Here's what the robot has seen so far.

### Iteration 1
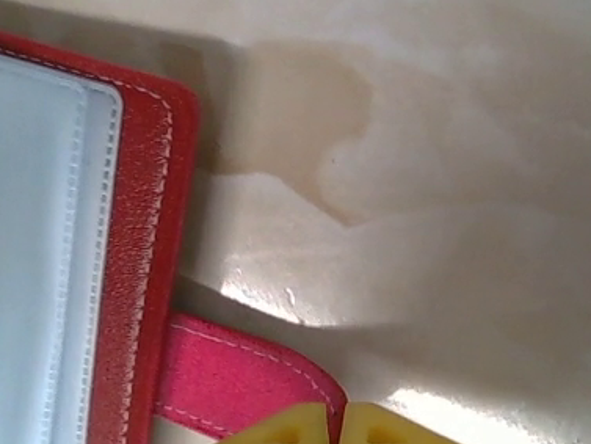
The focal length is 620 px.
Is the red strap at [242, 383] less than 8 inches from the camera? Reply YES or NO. YES
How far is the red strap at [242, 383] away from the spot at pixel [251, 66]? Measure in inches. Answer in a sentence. Between the red strap at [242, 383] and the spot at pixel [251, 66], the distance is 2.2 inches.
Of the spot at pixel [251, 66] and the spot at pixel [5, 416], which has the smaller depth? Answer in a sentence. Between the spot at pixel [251, 66] and the spot at pixel [5, 416], the one that comes first in depth is the spot at pixel [251, 66].
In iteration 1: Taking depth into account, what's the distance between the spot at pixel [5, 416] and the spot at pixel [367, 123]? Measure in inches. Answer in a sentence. The distance separating the spot at pixel [5, 416] and the spot at pixel [367, 123] is roughly 3.7 inches.

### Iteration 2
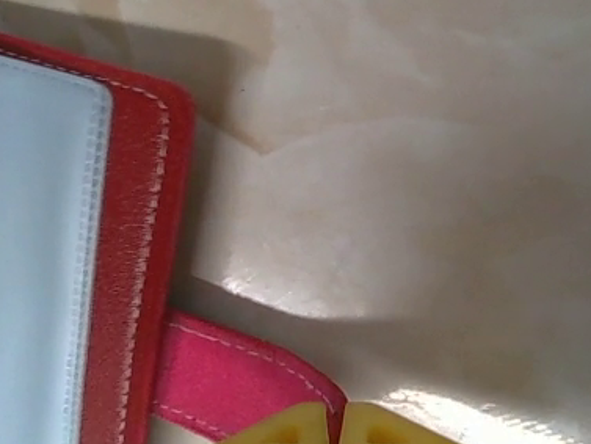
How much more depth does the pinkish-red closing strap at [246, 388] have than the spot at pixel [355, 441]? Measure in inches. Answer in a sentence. Behind the spot at pixel [355, 441], at a greater camera distance, sits the pinkish-red closing strap at [246, 388], by 1.4 inches.
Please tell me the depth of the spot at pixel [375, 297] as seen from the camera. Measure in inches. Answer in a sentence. The spot at pixel [375, 297] lies at roughly 4.3 inches from the camera.

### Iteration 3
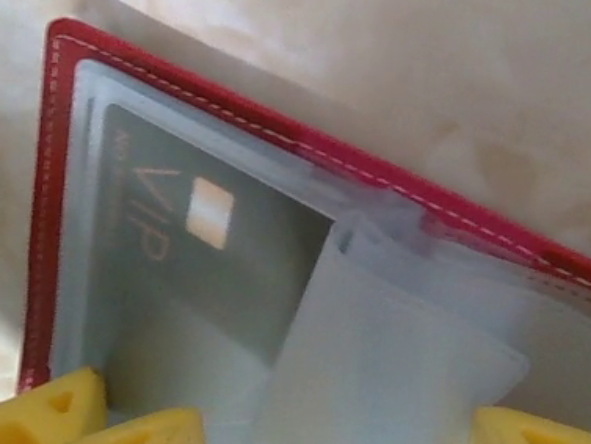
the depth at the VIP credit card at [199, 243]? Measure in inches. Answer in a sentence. From the viewpoint of this photo, the VIP credit card at [199, 243] is 4.6 inches away.
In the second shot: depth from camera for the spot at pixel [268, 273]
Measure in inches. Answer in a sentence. From the lens, the spot at pixel [268, 273] is about 4.5 inches away.

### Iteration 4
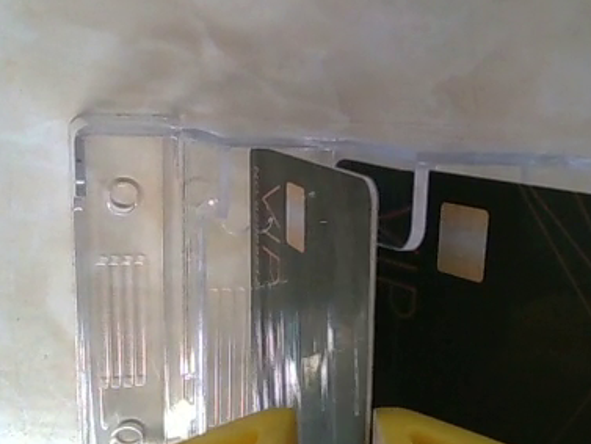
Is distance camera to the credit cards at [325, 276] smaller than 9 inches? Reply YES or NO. YES

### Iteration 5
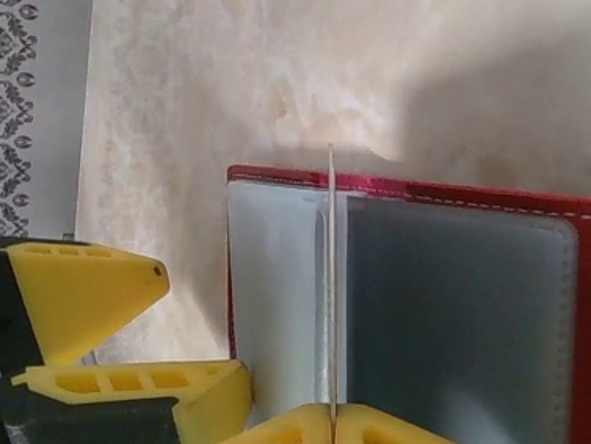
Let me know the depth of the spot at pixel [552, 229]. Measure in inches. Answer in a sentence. The estimated depth of the spot at pixel [552, 229] from the camera is 3.3 inches.
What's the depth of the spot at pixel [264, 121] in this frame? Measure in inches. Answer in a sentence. In this image, the depth of the spot at pixel [264, 121] is roughly 8.0 inches.
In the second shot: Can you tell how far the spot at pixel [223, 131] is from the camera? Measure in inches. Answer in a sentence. Looking through the camera, the spot at pixel [223, 131] is about 4.4 inches away.
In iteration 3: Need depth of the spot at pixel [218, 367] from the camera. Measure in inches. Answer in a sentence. Along the camera's viewing axis, the spot at pixel [218, 367] is 4.7 inches out.
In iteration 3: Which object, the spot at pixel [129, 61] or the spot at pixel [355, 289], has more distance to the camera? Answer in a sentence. Of the spot at pixel [129, 61] and the spot at pixel [355, 289], the more distant from the viewpoint is the spot at pixel [129, 61].
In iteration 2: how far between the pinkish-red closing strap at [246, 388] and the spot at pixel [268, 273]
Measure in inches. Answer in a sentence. The pinkish-red closing strap at [246, 388] and the spot at pixel [268, 273] are 0.8 inches apart.
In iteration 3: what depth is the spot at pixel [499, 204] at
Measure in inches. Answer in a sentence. The range from the camera to the spot at pixel [499, 204] is 3.6 inches.
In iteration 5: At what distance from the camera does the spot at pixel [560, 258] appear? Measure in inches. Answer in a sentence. From the lens, the spot at pixel [560, 258] is about 3.2 inches away.
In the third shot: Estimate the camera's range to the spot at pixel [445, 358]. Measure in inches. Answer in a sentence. The spot at pixel [445, 358] sits 3.6 inches from the camera.
